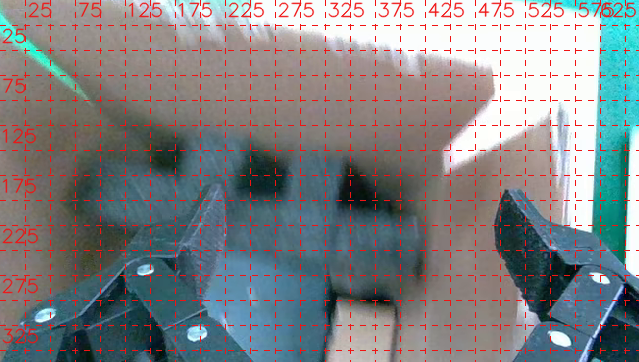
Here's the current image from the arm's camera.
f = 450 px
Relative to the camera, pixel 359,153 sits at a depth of 29.3 cm.
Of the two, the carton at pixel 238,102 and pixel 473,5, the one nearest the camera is the carton at pixel 238,102.
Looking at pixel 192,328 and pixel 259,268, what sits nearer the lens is pixel 192,328.
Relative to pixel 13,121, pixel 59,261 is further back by 5.8 cm.
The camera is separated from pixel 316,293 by 38.5 cm.
